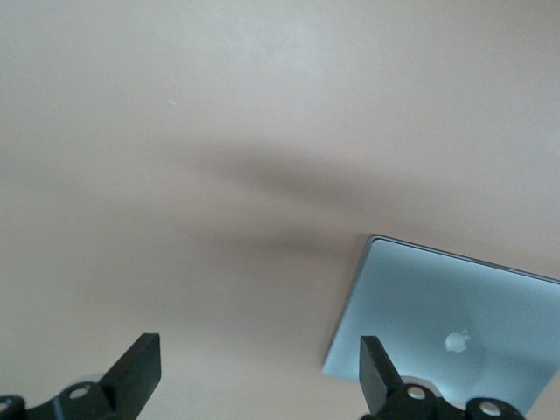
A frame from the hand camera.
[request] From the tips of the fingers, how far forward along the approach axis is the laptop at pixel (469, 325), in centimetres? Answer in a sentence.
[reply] Along the gripper's pointing direction, the laptop at pixel (469, 325) lies ahead of the fingertips by 26.2 cm.
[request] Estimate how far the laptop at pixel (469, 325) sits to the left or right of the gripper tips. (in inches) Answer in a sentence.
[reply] Relative to the jaws, the side-to-side position of the laptop at pixel (469, 325) is 9.9 in right.
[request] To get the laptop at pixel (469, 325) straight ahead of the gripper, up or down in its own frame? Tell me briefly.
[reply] It's down.
